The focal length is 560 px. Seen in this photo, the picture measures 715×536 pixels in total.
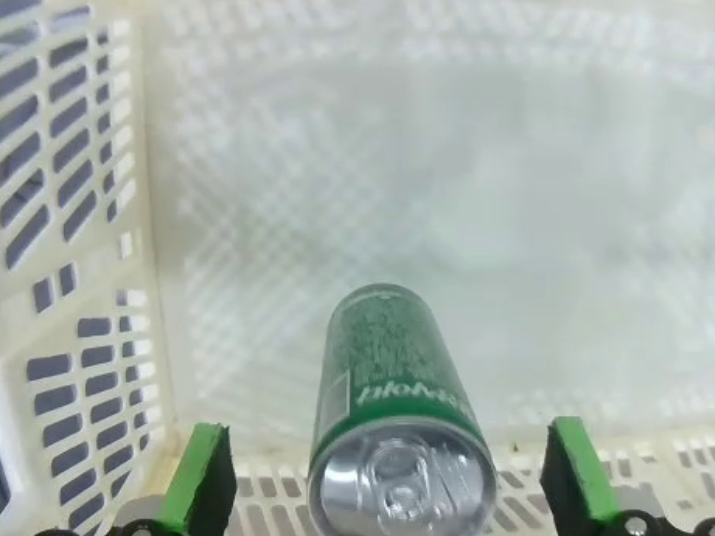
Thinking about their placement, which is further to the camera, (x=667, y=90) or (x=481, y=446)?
(x=667, y=90)

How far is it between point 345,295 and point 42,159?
5.81 inches

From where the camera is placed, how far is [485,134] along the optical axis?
0.803 feet

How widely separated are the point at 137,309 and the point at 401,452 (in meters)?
0.15

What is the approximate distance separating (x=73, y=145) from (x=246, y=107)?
84 mm

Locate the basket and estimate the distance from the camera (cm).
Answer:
(66, 212), 17.4 cm

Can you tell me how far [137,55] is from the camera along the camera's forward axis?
225mm

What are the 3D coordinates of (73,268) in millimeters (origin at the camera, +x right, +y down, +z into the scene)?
(-98, 0, 180)

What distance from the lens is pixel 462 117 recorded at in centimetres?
24.3

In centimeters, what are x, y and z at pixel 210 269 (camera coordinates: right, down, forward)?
(-6.9, 0.1, 25.9)

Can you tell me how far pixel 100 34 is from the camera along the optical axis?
0.19 meters

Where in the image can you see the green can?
[389, 368]

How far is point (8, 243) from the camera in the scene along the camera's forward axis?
13.8cm

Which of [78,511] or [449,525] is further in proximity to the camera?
[78,511]

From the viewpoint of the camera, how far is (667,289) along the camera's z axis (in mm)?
265

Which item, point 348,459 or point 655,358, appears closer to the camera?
point 348,459

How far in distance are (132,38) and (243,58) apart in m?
0.05

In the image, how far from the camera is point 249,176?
0.25 metres

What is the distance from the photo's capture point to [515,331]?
269 millimetres
